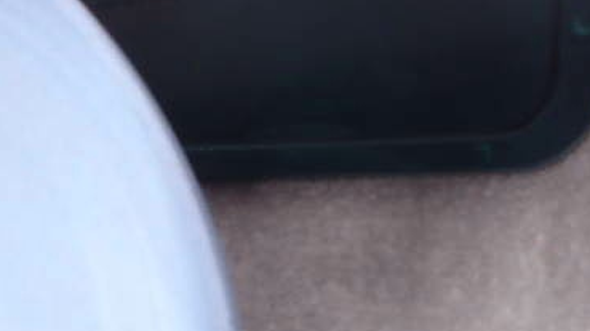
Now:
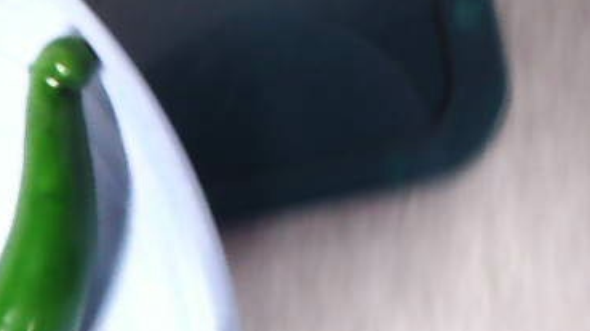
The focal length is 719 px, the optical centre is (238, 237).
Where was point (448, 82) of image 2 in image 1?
[551, 88]
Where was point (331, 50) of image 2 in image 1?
[450, 41]
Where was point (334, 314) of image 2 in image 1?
[395, 276]
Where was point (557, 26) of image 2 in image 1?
out of view
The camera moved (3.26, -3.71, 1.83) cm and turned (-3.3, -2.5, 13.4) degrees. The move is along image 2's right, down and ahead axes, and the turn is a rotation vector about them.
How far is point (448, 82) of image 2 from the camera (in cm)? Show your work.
Same point in image 1: (551, 88)
Lens distortion: small
Without the rotation = (551, 88) rotated by (3.3, 2.5, -13.4) degrees = (544, -34)
Shift in y = -34 − 82 = -116 px
Pixels from centre = -34 − 237 = -271 px
Depth = (focal length × move down − pixels from centre × move ahead) ÷ shift = (719 × (-3.71) − (-271) × 1.83) ÷ (-116) = (-2667.49 − (-495.93)) ÷ (-116) = -2171.56 ÷ (-116) = 18.7 cm
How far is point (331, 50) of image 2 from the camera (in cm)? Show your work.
Same point in image 1: (450, 41)
Lens distortion: small
Without the rotation = (450, 41) rotated by (3.3, 2.5, -13.4) degrees = (431, -56)
Shift in y = -56 − 50 = -106 px
Pixels from centre = -56 − 237 = -293 px
Depth = (focal length × move down − pixels from centre × move ahead) ÷ shift = (719 × (-3.71) − (-293) × 1.83) ÷ (-106) = (-2667.49 − (-536.19)) ÷ (-106) = -2131.3 ÷ (-106) = 20.1 cm
